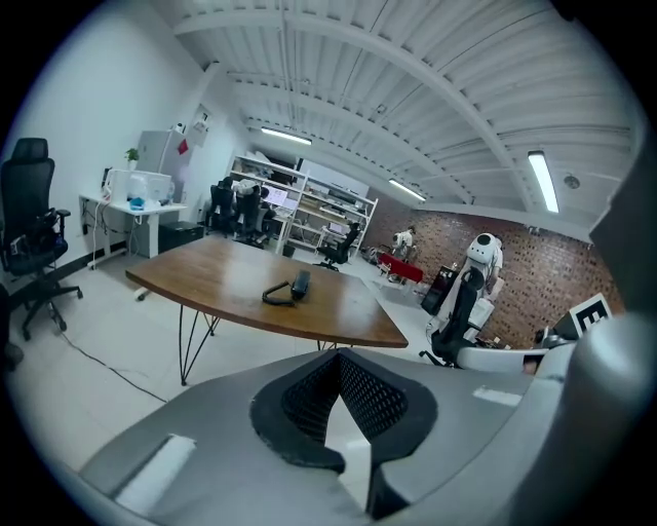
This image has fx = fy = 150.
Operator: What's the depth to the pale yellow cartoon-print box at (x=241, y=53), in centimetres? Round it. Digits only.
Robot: not visible
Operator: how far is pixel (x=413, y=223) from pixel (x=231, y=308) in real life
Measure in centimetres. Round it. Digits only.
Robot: 485
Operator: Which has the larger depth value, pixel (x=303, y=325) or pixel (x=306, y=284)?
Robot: pixel (x=306, y=284)
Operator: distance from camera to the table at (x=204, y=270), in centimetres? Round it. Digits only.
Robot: 43
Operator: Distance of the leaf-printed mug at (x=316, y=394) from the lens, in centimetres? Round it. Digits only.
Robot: not in this picture
